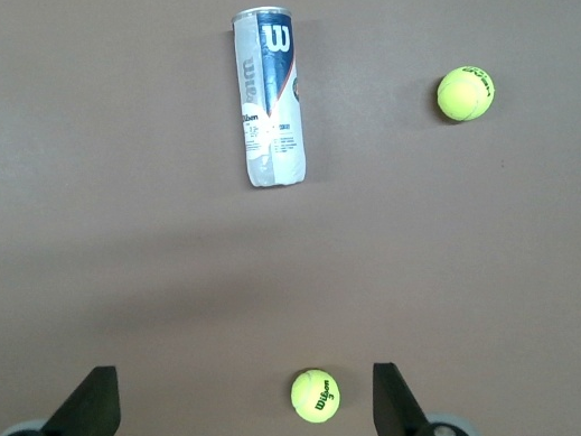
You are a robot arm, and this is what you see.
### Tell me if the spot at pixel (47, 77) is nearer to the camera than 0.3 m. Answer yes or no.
no

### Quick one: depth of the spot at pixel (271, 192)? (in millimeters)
around 604 mm

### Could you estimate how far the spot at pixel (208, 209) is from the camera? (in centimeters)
around 60.5 cm

